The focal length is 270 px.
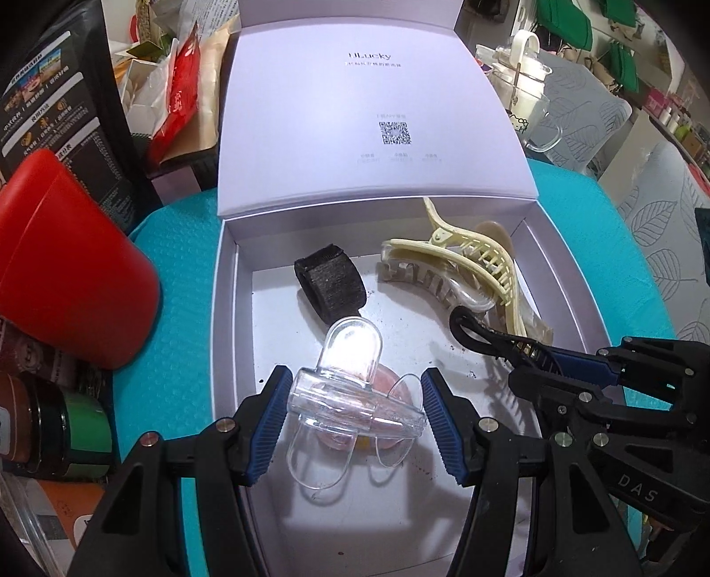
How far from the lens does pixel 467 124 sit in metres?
0.156

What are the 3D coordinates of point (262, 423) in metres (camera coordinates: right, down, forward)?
(-0.029, 0.040, 0.078)

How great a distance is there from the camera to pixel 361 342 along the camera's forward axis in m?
0.116

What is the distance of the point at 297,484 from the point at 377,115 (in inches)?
9.10

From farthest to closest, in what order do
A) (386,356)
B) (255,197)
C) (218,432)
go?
(386,356) > (255,197) > (218,432)

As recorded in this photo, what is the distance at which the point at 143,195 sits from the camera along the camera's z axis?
0.187 m

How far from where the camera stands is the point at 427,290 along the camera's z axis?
18.0cm

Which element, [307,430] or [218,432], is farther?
[307,430]

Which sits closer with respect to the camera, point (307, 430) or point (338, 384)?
point (338, 384)

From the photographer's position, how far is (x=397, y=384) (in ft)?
0.502

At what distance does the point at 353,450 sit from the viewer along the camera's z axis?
137 millimetres

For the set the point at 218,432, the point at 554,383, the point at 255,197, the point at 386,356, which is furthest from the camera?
the point at 386,356

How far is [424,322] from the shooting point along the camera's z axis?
17.4 centimetres

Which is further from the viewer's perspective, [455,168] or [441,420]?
[455,168]

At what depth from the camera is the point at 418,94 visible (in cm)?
15.3

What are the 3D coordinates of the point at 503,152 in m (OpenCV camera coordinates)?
(0.113, -0.111, 0.159)

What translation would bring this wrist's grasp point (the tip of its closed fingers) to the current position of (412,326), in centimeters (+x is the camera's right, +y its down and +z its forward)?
(3.9, -1.8, 4.2)

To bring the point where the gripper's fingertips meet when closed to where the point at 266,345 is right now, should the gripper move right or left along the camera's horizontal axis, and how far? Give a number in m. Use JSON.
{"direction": "left", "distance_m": 0.054}

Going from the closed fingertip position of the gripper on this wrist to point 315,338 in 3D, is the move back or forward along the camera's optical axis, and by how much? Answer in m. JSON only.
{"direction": "forward", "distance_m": 0.036}

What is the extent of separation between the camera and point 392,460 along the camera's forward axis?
0.135m

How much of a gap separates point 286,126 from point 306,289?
0.104 m

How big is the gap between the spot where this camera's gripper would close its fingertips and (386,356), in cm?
3.9

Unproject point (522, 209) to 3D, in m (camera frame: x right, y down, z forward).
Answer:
(0.129, -0.069, 0.170)

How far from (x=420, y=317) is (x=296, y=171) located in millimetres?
119

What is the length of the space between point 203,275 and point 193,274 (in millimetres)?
11

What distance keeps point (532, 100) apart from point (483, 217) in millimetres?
244

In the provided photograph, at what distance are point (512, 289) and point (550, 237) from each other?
73 mm
